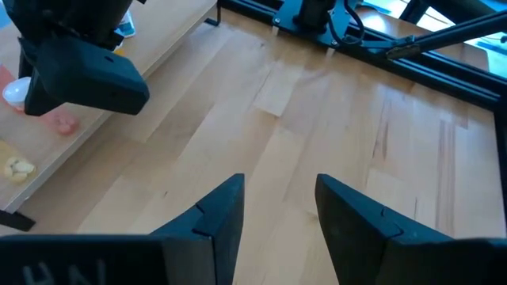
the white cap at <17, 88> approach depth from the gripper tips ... 126 millimeters
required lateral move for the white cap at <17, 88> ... left
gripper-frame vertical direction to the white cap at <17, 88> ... up
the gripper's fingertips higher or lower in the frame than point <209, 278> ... higher
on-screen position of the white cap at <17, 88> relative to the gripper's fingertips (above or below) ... above
